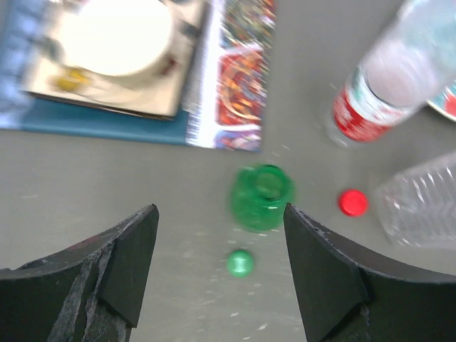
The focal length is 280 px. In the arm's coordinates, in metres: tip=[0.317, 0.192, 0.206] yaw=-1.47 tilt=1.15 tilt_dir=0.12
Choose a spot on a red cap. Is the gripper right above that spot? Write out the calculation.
Red cap: at (353, 203)
Spot straight below the gripper: (230, 234)
Error right in the picture ~ 0.147 m
Error up in the picture ~ 0.034 m
Picture right, in the arm's axes = (cos(yaw), sin(yaw)) = (cos(-1.47), sin(-1.47)) = (0.101, -0.995)
Picture up, in the arm's axes = (-sin(yaw), cos(yaw)) = (0.995, 0.101)
Move = error right * picture right + error up * picture up = 0.147 * (0.101, -0.995) + 0.034 * (0.995, 0.101) = (0.049, -0.143) m
New position = tip + move = (0.317, 0.192) + (0.049, -0.143) = (0.366, 0.049) m
Distance to move = sqrt(0.049**2 + (-0.143)**2) = 0.151 m
Lined up (within 0.02 m)? 0.151 >= 0.02, so no
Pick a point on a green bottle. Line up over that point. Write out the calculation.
Green bottle: at (263, 189)
Spot straight below the gripper: (230, 234)
Error right in the picture ~ 0.027 m
Error up in the picture ~ 0.021 m
Picture right, in the arm's axes = (cos(yaw), sin(yaw)) = (cos(-1.47), sin(-1.47)) = (0.101, -0.995)
Picture up, in the arm's axes = (-sin(yaw), cos(yaw)) = (0.995, 0.101)
Move = error right * picture right + error up * picture up = 0.027 * (0.101, -0.995) + 0.021 * (0.995, 0.101) = (0.024, -0.025) m
New position = tip + move = (0.317, 0.192) + (0.024, -0.025) = (0.341, 0.167) m
Distance to move = sqrt(0.024**2 + (-0.025)**2) = 0.035 m
Lined up before the move (within 0.02 m)? 0.035 >= 0.02, so no
